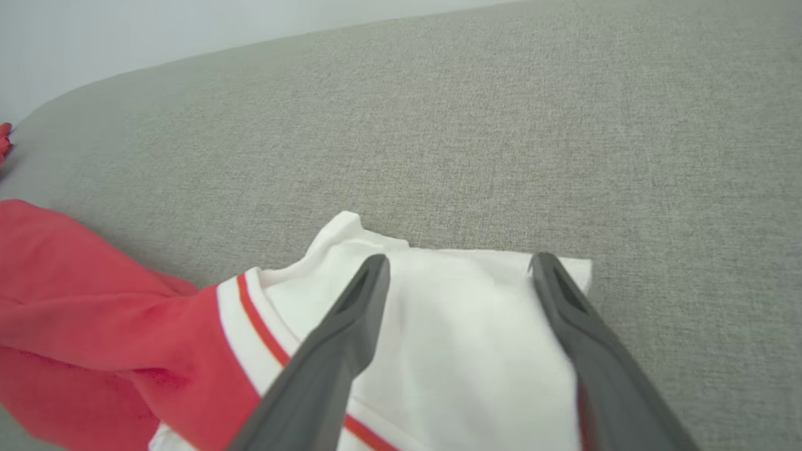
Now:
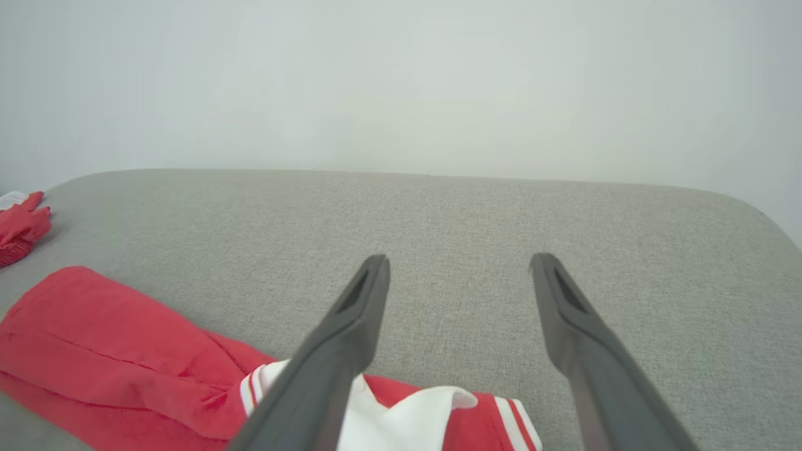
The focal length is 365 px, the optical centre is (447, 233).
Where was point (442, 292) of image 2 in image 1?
[462, 172]
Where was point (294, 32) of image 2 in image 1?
out of view
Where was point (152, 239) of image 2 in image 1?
[98, 153]
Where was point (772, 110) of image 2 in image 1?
out of view
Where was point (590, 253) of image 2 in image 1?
[707, 80]
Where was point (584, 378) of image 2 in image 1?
on the gripper
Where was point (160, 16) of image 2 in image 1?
out of view
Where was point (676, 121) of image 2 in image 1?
out of view
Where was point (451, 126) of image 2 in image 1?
out of view
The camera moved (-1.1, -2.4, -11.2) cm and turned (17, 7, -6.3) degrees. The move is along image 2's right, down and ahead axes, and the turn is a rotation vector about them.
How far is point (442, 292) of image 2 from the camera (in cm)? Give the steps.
Same point in image 1: (462, 172)
Lens distortion: small
With the camera's turn undone = (462, 172) rotated by (-17, -7, 6.3) degrees = (418, 281)
Parallax in x = 418 - 442 = -24 px
Pixels from centre = 418 - 447 = -29 px
Depth = (focal length · move right - pixels from centre · move ahead) / parallax = (365 · (-1.1) - (-29) · (-11.2)) / (-24) = (-401.5 - 324.8) / (-24) = -726.3 / (-24) = 30.3 cm
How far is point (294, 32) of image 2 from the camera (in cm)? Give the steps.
Same point in image 1: out of view, so can't triangulate
Estimated depth ≈ 52.9 cm
